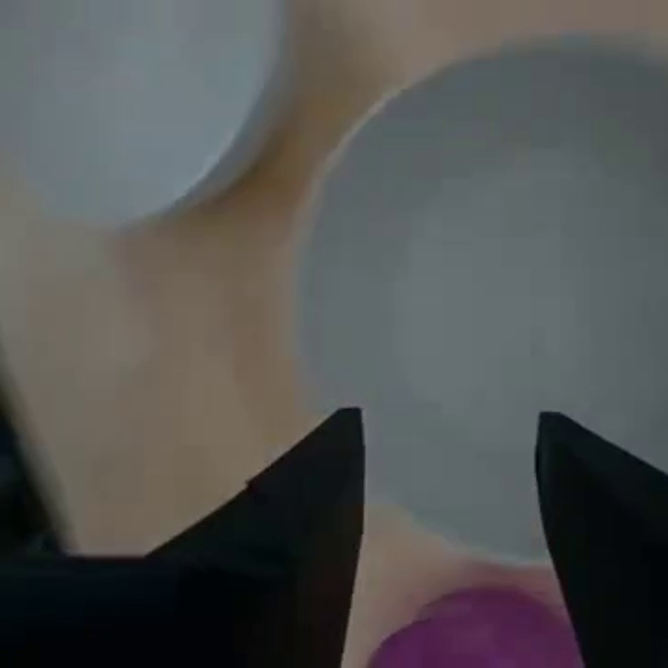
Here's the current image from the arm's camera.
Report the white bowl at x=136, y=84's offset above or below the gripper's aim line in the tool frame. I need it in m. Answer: 0.068 m up
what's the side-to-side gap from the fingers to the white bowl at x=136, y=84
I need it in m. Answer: 0.138 m to the left
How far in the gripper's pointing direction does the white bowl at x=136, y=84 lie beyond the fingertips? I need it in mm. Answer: 239 mm
